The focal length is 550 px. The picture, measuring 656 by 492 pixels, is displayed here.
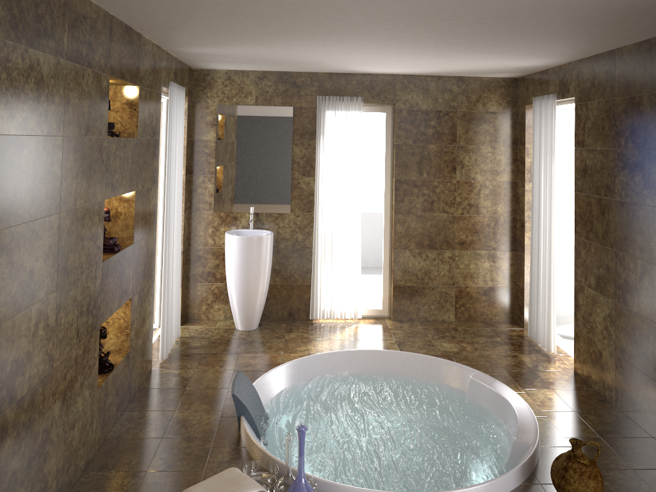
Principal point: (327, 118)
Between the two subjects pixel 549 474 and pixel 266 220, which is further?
pixel 266 220

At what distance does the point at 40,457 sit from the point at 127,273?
1.28m

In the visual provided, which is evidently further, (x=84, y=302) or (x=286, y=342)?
(x=286, y=342)

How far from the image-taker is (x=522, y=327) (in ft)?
17.9

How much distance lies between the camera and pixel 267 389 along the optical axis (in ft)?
12.0

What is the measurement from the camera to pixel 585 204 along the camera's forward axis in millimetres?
4322

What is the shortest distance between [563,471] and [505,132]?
11.7 feet

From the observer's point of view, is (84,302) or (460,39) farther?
(460,39)

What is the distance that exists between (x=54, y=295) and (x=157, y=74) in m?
2.06

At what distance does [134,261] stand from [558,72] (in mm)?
3752

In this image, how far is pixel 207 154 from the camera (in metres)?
5.57

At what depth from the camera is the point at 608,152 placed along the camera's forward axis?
13.1 ft

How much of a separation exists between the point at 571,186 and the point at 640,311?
1.88 meters

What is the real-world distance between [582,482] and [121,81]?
10.7 feet

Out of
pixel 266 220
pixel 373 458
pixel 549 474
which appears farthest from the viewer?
pixel 266 220

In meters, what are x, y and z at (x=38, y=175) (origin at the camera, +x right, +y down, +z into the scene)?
(-1.24, 0.24, 2.37)

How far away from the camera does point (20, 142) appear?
7.26 ft

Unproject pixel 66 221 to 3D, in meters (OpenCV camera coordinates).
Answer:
(-1.26, 0.49, 2.66)

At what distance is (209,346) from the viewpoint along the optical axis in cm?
479

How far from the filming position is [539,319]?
497 cm

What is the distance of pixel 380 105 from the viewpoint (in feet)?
19.0

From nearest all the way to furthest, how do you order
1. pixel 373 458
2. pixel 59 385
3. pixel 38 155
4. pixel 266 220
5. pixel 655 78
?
pixel 38 155 → pixel 59 385 → pixel 373 458 → pixel 655 78 → pixel 266 220

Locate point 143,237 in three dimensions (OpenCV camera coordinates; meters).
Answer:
(-1.33, 0.86, 3.98)
